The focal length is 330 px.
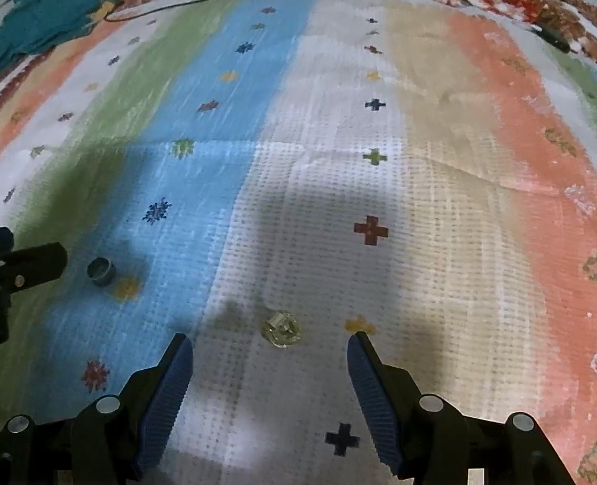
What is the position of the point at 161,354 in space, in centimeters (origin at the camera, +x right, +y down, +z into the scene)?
(-7.5, 6.1, 16.2)

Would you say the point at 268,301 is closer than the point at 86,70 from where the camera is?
Yes

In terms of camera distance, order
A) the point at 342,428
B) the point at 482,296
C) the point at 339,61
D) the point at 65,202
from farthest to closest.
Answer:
the point at 339,61 > the point at 65,202 > the point at 482,296 > the point at 342,428

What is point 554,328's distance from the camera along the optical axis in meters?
0.152

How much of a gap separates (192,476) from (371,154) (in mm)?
226

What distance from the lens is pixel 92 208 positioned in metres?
0.219

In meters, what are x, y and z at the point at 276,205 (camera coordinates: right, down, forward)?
(-0.014, -0.023, 0.205)

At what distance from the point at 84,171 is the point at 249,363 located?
0.223 metres

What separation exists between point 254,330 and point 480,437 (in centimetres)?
12.5

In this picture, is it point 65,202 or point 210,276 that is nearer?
point 210,276

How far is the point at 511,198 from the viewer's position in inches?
7.80

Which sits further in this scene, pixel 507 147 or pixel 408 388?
pixel 507 147

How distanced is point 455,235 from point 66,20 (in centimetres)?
81.9

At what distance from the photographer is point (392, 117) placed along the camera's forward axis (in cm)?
24.2

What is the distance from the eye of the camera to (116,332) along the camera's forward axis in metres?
0.169

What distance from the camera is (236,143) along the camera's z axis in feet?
0.779

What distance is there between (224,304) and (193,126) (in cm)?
16.1

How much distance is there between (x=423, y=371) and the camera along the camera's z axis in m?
0.149

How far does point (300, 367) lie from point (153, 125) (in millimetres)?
239

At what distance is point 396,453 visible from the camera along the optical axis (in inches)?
2.55

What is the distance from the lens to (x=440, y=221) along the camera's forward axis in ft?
0.628

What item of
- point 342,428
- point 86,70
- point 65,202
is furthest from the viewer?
point 86,70

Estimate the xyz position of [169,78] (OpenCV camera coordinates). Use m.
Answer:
(-0.135, -0.180, 0.303)
